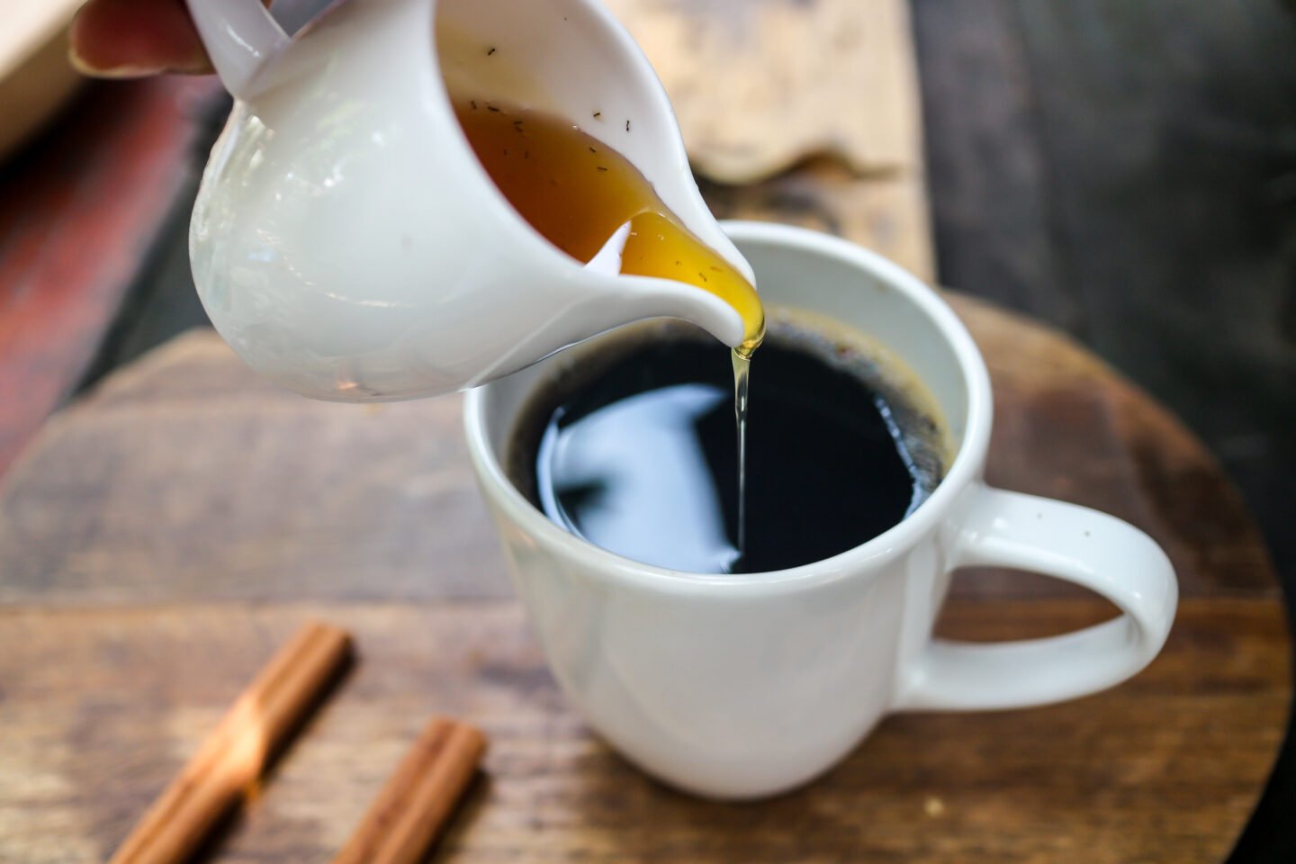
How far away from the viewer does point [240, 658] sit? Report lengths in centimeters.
Approximately 34.2cm.
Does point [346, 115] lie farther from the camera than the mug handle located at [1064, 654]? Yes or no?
no
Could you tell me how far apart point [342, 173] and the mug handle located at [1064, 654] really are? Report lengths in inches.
Just about 5.9in.
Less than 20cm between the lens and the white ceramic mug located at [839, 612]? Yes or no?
no
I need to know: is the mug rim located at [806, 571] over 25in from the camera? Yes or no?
no
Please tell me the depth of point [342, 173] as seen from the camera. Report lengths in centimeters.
I'd estimate 23.4cm.
